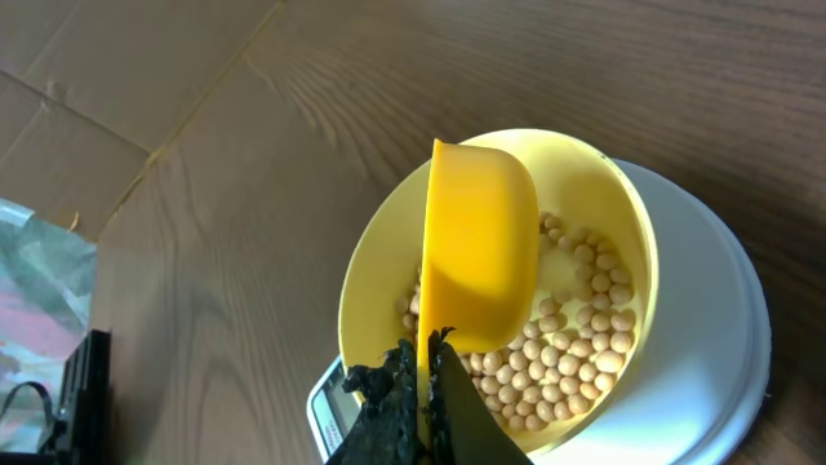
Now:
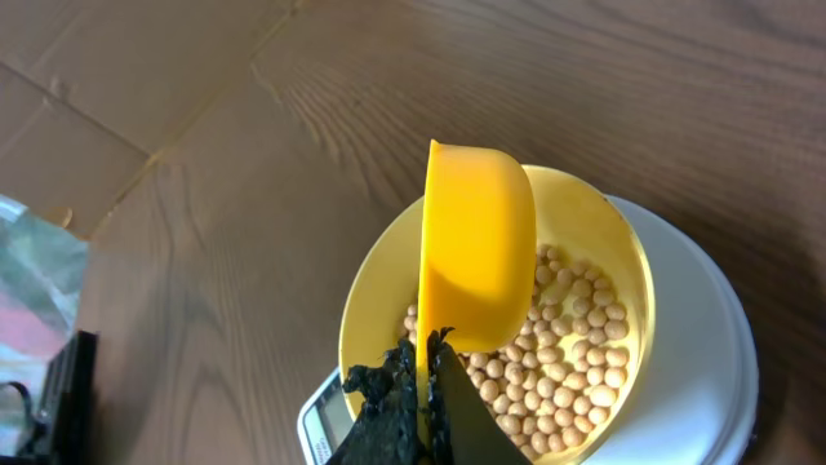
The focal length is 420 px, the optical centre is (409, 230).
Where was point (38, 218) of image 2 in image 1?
[45, 223]
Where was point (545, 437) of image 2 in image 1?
[550, 405]
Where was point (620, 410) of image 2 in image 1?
[623, 370]
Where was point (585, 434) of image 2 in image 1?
[590, 401]
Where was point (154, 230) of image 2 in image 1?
[158, 227]
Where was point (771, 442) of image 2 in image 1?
[785, 400]
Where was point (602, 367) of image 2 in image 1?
[607, 333]
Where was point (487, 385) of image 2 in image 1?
[489, 356]
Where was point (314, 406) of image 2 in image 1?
[322, 389]
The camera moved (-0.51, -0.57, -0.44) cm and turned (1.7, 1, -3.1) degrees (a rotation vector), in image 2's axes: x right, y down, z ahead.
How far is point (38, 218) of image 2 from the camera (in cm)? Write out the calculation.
In image 1: (45, 223)
Lens distortion: small
With the camera's turn undone = (45, 223) rotated by (-1.7, -1, 3.1) degrees = (33, 215)
Shift in x = 33 − 38 = -5 px, too small to triangulate
Depth ≈ 75.9 cm
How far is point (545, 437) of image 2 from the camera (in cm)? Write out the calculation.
In image 1: (550, 405)
Lens distortion: small
With the camera's turn undone = (550, 405) rotated by (-1.7, -1, 3.1) degrees = (534, 426)
Shift in x = 534 − 545 = -11 px
Pixels from centre = 534 − 409 = 125 px
Depth = (focal length × move right − pixels from centre × move ahead) / shift = (420 × (-0.51) − 125 × (-0.44)) / (-11) = (-214.2 − (-55)) / (-11) = -159.2 / (-11) = 14.5 cm
